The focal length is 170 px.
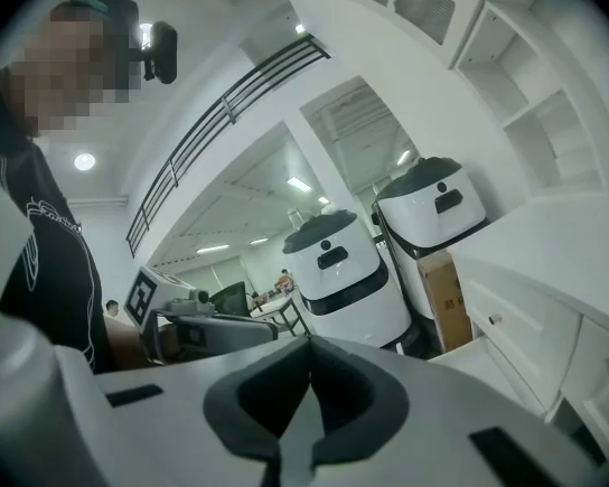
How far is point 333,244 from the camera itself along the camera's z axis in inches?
34.31

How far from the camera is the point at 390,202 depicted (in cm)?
85.1

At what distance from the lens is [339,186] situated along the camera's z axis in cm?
157.5

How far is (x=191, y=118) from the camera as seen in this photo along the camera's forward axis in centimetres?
237.9

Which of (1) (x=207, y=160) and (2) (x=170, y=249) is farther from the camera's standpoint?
(2) (x=170, y=249)

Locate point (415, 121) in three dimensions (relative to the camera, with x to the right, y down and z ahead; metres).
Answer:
(0.877, -1.000, 1.056)

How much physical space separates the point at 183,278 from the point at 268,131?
495.1cm

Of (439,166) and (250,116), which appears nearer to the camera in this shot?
(439,166)

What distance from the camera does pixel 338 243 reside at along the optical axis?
87.0cm

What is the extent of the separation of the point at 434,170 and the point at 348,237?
0.564 metres

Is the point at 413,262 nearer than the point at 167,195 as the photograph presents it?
Yes

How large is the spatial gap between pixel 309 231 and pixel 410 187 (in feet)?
1.848

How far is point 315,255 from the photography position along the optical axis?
888 millimetres

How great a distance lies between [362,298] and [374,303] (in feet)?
0.254

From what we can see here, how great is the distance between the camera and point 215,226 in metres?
3.940

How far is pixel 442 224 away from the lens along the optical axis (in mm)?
680

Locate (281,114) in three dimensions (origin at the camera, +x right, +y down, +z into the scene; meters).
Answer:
(-0.266, -1.461, 1.680)

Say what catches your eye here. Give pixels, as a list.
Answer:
- drawer [475,356]
